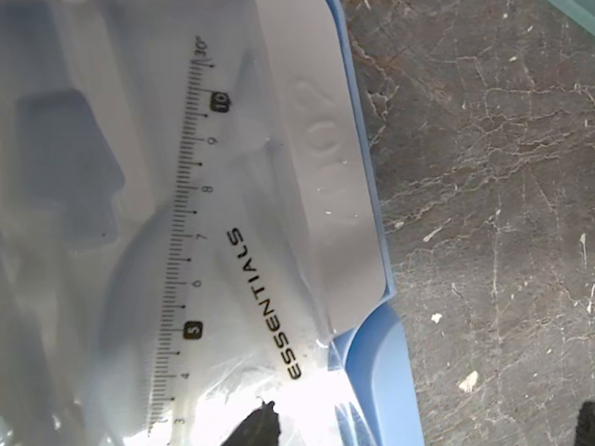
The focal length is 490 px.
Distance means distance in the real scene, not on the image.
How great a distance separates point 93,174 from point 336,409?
0.078 metres

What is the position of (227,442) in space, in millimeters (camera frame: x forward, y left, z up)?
(90, 10, -33)

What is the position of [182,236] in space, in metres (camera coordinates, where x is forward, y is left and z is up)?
(0.114, 0.022, -0.002)

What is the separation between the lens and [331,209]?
12.2 cm

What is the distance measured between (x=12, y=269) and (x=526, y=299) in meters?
0.144

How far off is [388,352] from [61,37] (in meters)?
0.099

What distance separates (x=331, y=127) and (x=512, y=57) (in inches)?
2.86

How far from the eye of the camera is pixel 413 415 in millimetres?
143

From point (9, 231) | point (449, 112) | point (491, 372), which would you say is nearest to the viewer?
point (9, 231)

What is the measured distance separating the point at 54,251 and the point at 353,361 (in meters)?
0.070

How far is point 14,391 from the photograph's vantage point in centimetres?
11.5

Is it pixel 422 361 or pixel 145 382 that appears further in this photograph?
pixel 422 361

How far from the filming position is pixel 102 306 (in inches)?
4.49

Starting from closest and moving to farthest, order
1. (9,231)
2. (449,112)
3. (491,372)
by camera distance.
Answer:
(9,231) < (449,112) < (491,372)

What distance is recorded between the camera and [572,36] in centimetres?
14.8

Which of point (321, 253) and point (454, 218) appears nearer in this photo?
point (321, 253)

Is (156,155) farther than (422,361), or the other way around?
(422,361)

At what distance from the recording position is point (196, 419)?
0.412 ft

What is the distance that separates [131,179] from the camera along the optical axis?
109mm

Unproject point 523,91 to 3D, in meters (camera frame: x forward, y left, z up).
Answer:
(0.148, -0.075, 0.041)

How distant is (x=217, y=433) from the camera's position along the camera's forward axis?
128 millimetres

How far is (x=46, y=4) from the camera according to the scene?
3.85 inches

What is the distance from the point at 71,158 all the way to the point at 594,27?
161 millimetres
